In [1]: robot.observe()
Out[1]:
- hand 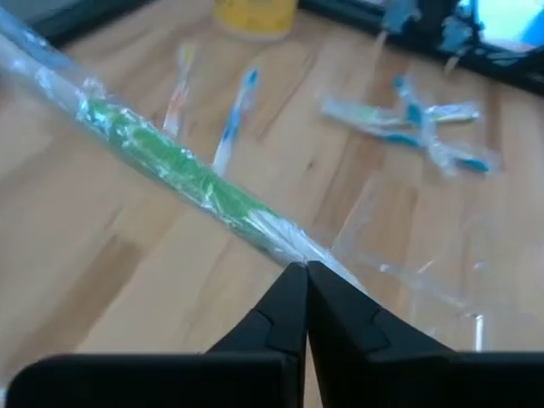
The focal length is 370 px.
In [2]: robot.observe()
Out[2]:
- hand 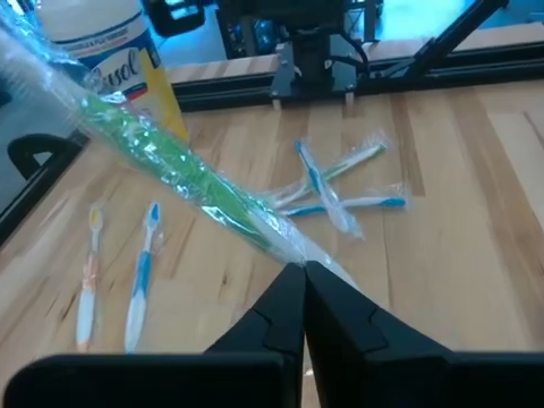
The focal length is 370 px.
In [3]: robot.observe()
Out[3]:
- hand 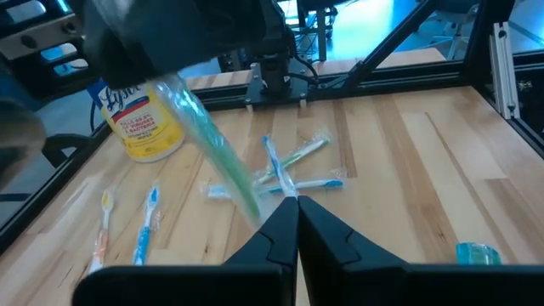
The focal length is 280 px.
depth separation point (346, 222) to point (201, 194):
7.6 cm
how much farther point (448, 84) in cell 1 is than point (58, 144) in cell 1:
18.7 cm
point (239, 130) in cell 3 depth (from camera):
51.4 cm
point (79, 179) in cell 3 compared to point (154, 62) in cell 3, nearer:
Point (154, 62) in cell 3
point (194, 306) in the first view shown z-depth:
23.9 cm
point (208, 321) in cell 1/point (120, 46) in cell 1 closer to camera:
Point (208, 321) in cell 1
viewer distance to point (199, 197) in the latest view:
39.9 cm
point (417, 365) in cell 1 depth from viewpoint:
4.2 cm
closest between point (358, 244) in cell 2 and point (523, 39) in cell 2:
Point (358, 244) in cell 2
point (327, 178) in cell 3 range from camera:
38.6 cm
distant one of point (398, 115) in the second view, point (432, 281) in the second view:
Point (398, 115) in the second view
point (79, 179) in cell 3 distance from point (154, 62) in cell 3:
52.3 cm
